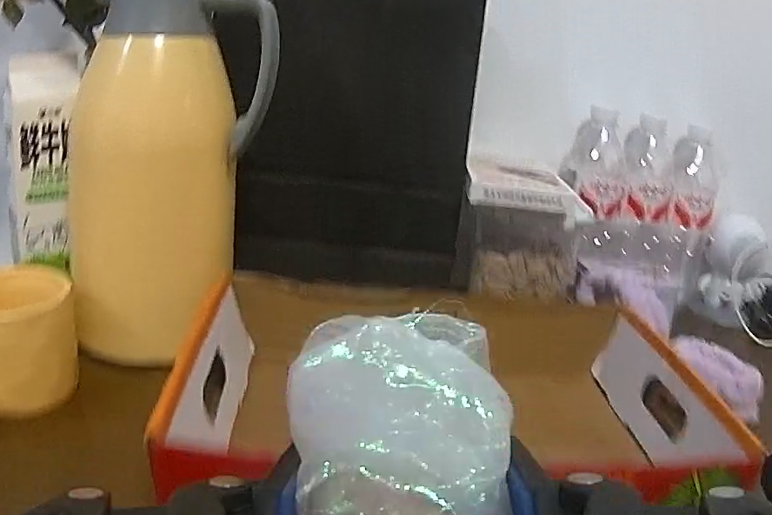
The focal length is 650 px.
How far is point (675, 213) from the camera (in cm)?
69.0
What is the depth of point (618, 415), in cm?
48.6
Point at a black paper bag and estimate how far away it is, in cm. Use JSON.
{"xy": [360, 121], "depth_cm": 57.7}
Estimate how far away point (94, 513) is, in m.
0.087
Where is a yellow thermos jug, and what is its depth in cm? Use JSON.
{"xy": [151, 199], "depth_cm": 43.5}
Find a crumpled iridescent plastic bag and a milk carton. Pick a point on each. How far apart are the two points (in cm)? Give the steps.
Crumpled iridescent plastic bag: at (403, 425), depth ~ 12.8 cm
Milk carton: at (40, 164), depth ~ 50.0 cm
Gap in the image plane ~ 35.2 cm
Depth gap = 50.0 - 12.8 = 37.2 cm
Straight-line distance = sqrt(gap in the image plane**2 + depth gap**2) = sqrt(35.2**2 + 37.2**2) = 51.2 cm
